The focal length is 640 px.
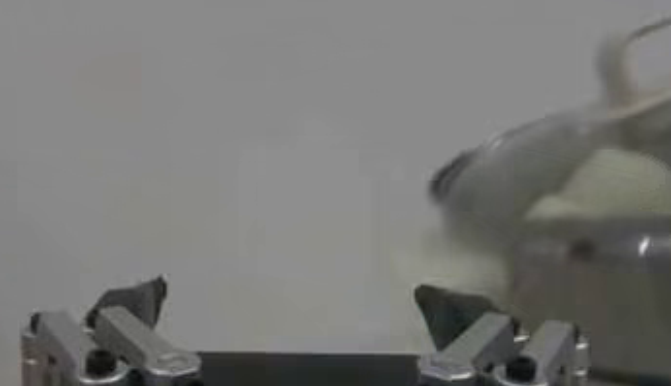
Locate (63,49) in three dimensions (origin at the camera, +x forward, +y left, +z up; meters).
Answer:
(0.623, 0.281, 0.147)

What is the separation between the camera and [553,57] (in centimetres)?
66.8

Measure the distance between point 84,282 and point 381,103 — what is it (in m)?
0.371

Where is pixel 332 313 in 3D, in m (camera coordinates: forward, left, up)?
(0.705, 0.005, -0.128)

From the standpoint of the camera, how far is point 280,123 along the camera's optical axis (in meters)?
0.657

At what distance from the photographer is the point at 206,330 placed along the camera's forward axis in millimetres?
698

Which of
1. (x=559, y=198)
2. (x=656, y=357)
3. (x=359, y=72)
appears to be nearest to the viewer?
(x=656, y=357)

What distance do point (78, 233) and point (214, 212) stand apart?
149 mm

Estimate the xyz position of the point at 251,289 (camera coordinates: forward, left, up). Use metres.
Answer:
(0.692, 0.092, -0.103)

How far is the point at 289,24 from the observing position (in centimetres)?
63.6

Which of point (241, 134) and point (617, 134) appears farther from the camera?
point (241, 134)

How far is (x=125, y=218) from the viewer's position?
666mm

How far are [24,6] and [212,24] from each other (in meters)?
0.195

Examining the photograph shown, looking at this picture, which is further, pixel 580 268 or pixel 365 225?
pixel 365 225

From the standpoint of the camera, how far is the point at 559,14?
2.162 ft

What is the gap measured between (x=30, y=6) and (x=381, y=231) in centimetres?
43.4

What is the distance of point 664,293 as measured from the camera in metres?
0.272

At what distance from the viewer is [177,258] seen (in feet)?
2.228

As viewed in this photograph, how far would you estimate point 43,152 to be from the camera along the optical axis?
644mm

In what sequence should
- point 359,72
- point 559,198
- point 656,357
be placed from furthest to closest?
point 359,72 > point 559,198 > point 656,357

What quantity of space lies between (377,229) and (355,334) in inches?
4.60

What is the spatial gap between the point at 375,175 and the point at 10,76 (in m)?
0.395

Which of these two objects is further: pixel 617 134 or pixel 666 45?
pixel 666 45
